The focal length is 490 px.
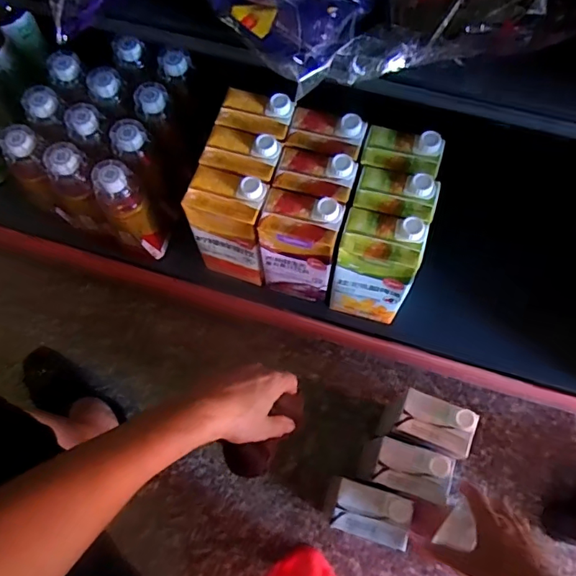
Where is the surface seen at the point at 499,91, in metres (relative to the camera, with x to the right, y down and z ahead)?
(0.163, -0.151, 0.384)

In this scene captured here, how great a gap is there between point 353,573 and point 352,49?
708mm

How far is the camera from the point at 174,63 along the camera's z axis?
2.347ft

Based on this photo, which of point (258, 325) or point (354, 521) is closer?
point (354, 521)

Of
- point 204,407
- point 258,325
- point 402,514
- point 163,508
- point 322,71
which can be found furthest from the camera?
point 258,325

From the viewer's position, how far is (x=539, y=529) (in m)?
0.745

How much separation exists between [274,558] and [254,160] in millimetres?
582

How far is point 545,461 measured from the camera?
793 millimetres

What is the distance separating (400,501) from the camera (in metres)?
0.588

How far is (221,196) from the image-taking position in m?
0.583

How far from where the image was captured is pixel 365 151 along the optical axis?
2.019 ft

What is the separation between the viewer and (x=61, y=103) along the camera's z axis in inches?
27.73

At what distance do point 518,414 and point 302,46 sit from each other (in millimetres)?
698

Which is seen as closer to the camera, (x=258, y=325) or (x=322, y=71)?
(x=322, y=71)

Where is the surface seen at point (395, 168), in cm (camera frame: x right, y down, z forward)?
(13.1, -14.5, 60.5)

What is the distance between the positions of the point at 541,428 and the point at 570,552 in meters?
0.181

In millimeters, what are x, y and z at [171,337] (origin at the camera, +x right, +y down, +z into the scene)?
(-205, 86, 862)

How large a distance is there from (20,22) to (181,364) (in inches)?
25.75

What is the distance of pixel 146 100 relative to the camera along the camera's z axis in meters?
0.682

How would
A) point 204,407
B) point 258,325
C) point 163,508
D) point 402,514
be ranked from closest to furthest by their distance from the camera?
point 204,407
point 402,514
point 163,508
point 258,325

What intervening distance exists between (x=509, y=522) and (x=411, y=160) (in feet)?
1.372

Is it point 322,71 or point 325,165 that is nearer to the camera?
point 322,71

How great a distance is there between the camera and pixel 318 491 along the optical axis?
0.780 metres
